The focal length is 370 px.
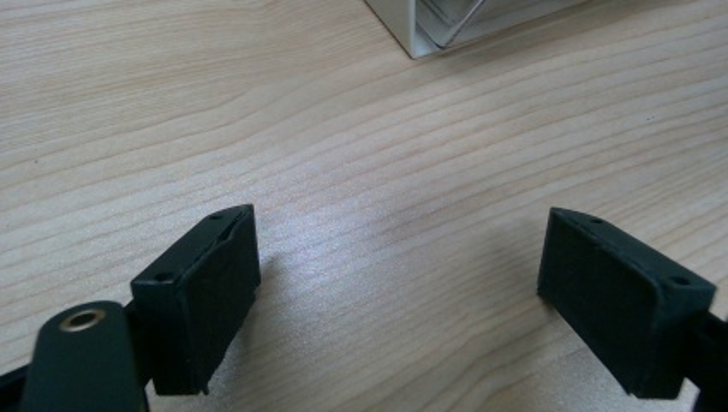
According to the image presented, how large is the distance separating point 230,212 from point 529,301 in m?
0.080

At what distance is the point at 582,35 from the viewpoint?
0.153 meters

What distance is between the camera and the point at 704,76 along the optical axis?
142mm

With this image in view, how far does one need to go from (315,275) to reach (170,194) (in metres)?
0.053

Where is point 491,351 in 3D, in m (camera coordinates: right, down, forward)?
(0.033, 0.037, 0.094)

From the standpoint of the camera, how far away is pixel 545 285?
0.099 meters

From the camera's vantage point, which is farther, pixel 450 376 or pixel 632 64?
pixel 632 64

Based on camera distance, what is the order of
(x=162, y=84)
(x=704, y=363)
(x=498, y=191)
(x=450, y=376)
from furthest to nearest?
(x=162, y=84) > (x=498, y=191) > (x=450, y=376) > (x=704, y=363)

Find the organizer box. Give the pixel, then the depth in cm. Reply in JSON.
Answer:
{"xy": [447, 26], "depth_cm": 13.6}

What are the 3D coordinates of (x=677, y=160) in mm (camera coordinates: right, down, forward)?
(105, -15, 123)

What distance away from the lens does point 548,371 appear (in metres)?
0.091

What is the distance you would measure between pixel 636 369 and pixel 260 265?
3.41 inches

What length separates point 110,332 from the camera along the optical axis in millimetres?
53

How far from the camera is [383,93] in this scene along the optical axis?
13.6 cm

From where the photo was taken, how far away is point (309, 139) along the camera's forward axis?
12.5 centimetres

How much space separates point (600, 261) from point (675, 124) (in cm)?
10.0

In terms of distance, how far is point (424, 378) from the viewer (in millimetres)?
90

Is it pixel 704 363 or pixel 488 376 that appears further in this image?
pixel 488 376
